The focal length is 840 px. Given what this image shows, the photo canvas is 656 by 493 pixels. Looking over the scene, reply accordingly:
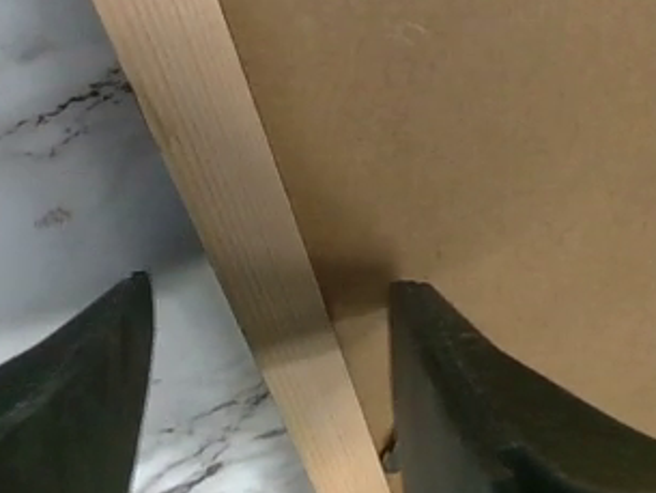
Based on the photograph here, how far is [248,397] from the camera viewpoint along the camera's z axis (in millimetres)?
183

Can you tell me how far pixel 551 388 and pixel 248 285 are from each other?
0.057 m

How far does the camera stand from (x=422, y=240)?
0.154 m

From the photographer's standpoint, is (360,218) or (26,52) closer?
(26,52)

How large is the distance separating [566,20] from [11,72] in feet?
0.288

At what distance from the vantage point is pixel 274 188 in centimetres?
12.8

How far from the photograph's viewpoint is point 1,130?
12.7 cm

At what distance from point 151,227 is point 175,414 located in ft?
0.162

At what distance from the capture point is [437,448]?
102 mm

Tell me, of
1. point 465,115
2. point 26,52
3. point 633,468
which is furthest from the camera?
point 465,115

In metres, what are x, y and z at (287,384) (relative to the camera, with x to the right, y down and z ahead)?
(-0.008, 0.025, 0.154)

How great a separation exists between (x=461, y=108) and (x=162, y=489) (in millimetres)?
111

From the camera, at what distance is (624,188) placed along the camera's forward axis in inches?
6.43

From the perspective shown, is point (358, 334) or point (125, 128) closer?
point (125, 128)

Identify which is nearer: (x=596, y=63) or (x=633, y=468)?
(x=633, y=468)

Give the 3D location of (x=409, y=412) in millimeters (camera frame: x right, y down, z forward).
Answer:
(12, 24, 124)

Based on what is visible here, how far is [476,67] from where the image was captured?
0.136 meters

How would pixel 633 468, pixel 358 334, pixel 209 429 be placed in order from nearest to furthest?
pixel 633 468 → pixel 358 334 → pixel 209 429

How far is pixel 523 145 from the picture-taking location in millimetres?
149

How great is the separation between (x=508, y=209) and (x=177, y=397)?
7.7 cm

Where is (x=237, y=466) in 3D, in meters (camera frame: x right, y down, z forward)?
(-0.021, 0.050, 0.196)

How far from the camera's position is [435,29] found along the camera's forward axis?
130 mm

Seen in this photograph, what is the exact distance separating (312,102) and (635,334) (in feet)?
0.337
